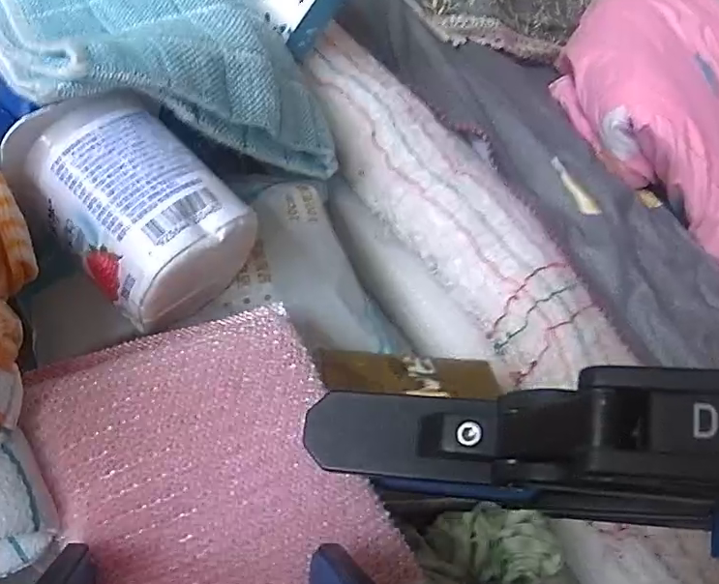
Say how far point (400, 289) is from point (398, 133). [inches] A rough figure will do. Reply in plain English. The distance separating point (400, 289) and point (398, 133) is roughly 3 inches.
camera to point (328, 456) distance pls
[inches] A rough figure will do. Reply in plain English. Point (328, 456) sits 6 inches from the camera.
closer to camera: point (215, 190) or point (398, 133)? Reply in plain English. Between point (215, 190) and point (398, 133), the one closer to the camera is point (215, 190).
distance from camera to point (671, 277)? [inches] A rough figure will do. Reply in plain English. The camera's distance to point (671, 277) comes out to 18 inches.
Based on this photo, what's the distance between point (671, 277) and point (554, 326)? [inches] A rough figure will do. Reply in plain English. Straight-line distance, point (671, 277) to point (554, 326): 8 inches.
Next: depth of point (554, 326) minus depth of point (414, 540). [inches] A rough figure will do. Reply in plain English. The camera's distance to point (554, 326) is greater than its distance to point (414, 540) by 3 inches.
